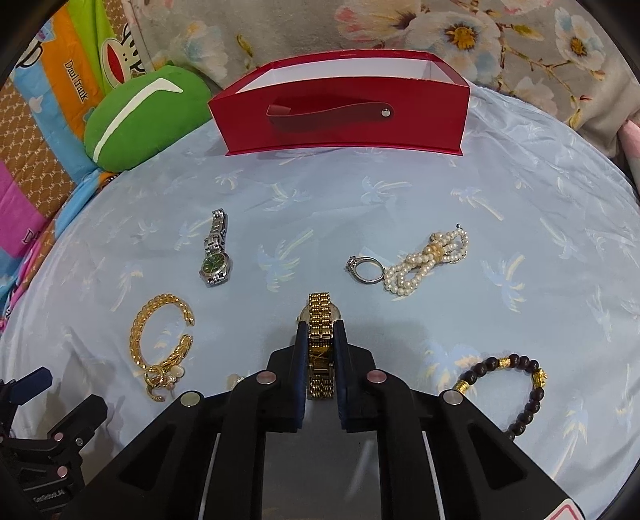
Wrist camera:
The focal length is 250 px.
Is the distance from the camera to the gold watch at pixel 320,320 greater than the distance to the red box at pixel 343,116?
no
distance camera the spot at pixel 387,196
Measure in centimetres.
Roughly 20.3 centimetres.
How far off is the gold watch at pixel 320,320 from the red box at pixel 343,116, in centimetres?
The distance is about 22.5 centimetres.
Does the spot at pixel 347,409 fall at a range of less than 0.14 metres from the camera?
yes
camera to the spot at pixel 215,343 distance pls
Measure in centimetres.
It's about 13.6 centimetres away.
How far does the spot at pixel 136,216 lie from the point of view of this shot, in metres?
That's 0.256 metres.
